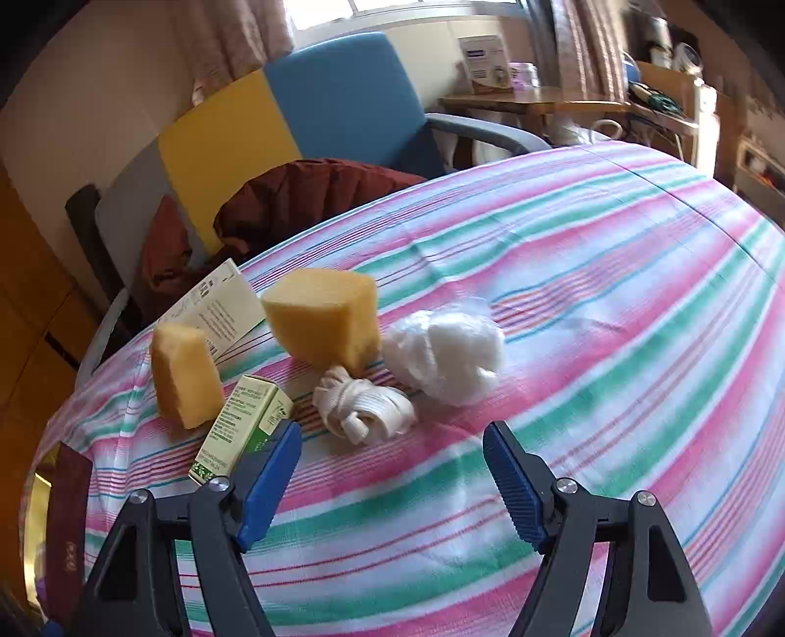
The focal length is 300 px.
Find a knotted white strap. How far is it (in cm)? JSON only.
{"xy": [358, 410], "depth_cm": 12.9}
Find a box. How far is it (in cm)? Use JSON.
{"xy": [254, 407], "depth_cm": 14.4}
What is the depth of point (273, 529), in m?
0.126
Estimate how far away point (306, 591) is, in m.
0.100
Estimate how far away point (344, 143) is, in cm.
67.5
